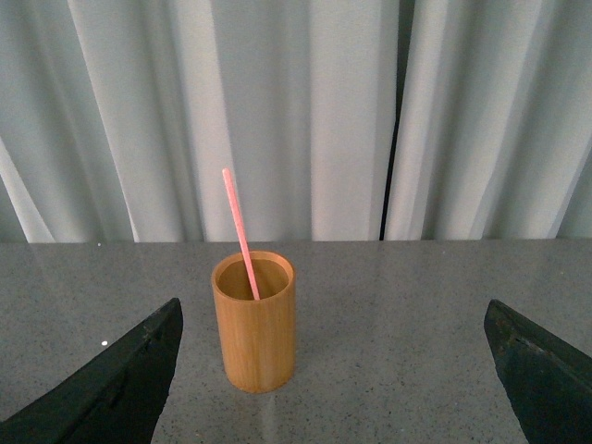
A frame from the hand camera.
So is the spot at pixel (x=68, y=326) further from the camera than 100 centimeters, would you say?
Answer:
nope
